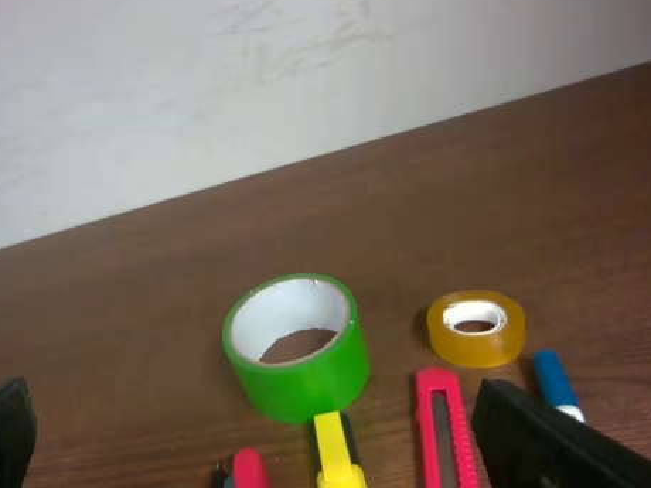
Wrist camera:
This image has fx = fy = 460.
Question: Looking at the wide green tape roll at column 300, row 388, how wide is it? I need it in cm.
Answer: 8.1cm

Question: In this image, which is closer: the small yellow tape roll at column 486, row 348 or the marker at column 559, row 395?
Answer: the marker

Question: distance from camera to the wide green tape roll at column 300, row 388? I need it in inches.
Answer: 10.6in

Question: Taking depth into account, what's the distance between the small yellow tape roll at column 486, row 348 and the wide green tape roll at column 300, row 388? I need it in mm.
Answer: 115mm

